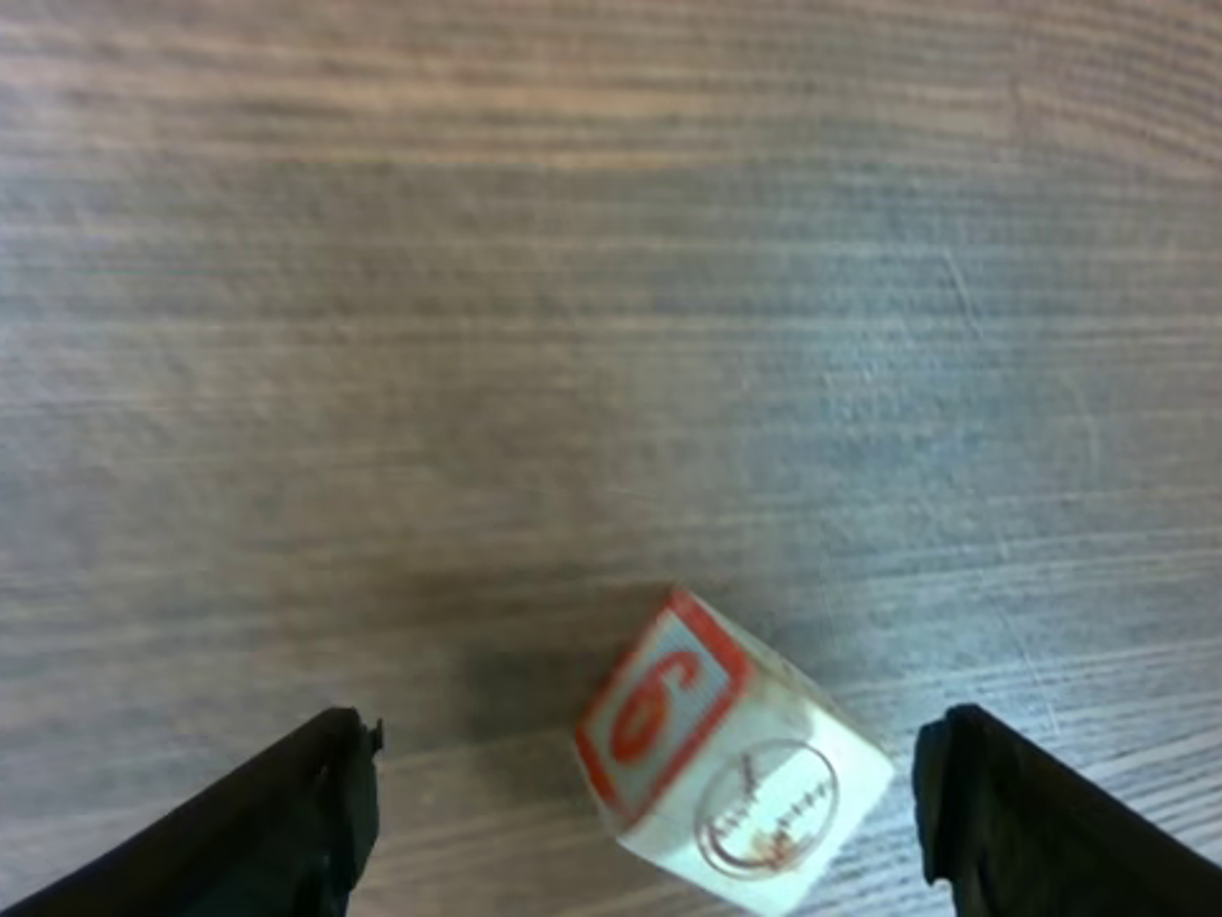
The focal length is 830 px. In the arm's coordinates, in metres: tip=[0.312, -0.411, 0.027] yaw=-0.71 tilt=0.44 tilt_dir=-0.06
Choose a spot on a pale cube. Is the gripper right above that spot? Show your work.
Pale cube: pixel (734, 757)
Spot straight below the gripper: (576, 643)
Offset right in the picture ≈ 0.012 m
Offset up in the picture ≈ -0.005 m
Picture right, in the arm's axes = (cos(yaw), sin(yaw)) = (cos(-0.71), sin(-0.71)) = (0.758, -0.652)
Picture up, in the arm's axes = (-sin(yaw), cos(yaw)) = (0.652, 0.758)
Move = offset right × picture right + offset up × picture up = 0.012 × (0.758, -0.652) + (-0.005) × (0.652, 0.758) = (0.006, -0.012) m
Goal = tip + move = (0.312, -0.411) + (0.006, -0.012) = (0.318, -0.423) m
Distance to move = √(0.006² + (-0.012)²) = 0.013 m
Lined up (within 0.02 m)? 0.013 < 0.02, so yes
